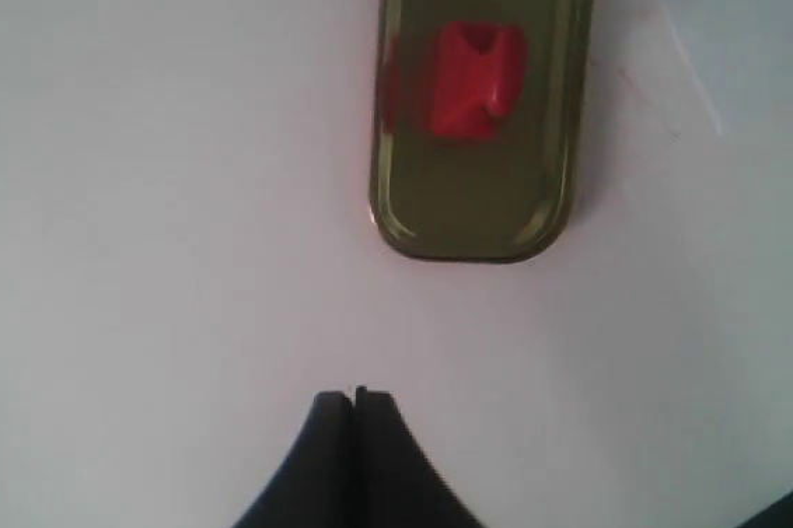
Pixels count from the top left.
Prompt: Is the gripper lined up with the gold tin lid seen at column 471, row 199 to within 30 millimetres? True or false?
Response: False.

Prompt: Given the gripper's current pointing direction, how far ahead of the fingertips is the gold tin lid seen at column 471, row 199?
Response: Counting only the direction the gripper points, the gold tin lid seen at column 471, row 199 is ahead of the jaw tips by 17.3 centimetres.

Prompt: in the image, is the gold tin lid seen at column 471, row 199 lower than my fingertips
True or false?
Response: False.

